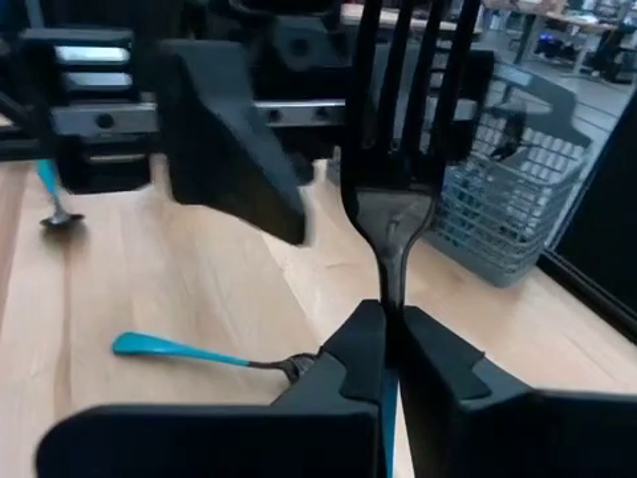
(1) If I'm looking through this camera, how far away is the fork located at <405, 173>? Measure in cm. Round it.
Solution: That's 11 cm.
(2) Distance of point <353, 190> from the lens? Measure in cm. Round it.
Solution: Looks like 11 cm.
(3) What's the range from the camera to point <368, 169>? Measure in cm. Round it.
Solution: 11 cm, roughly.
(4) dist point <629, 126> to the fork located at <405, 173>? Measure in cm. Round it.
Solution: Somewhere around 158 cm.
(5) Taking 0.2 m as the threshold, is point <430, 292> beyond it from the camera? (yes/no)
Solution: yes
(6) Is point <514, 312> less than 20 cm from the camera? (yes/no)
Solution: no
